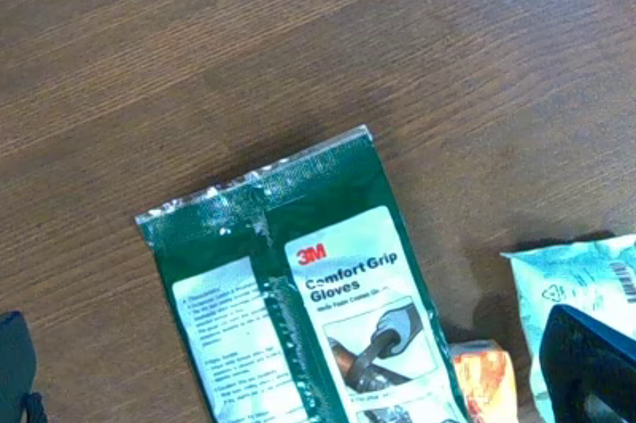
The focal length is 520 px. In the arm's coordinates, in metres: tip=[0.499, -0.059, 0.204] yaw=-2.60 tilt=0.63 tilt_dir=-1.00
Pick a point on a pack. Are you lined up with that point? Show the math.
Pack: at (306, 314)
Going straight down, the gripper lands at: (294, 277)
Error right in the picture: about 0.006 m
Error up in the picture: about -0.019 m
Picture right, in the arm's axes = (cos(yaw), sin(yaw)) = (cos(-2.60), sin(-2.60)) = (-0.857, -0.516)
Picture up, in the arm's axes = (-sin(yaw), cos(yaw)) = (0.516, -0.857)
Move = error right * picture right + error up * picture up = 0.006 * (-0.857, -0.516) + (-0.019) * (0.516, -0.857) = (-0.015, 0.013) m
Target = tip + move = (0.499, -0.059) + (-0.015, 0.013) = (0.484, -0.046) m
Distance to move = sqrt((-0.015)^2 + 0.013^2) = 0.01985 m
Lined up (within 0.02 m)? 0.01985 < 0.02, so yes
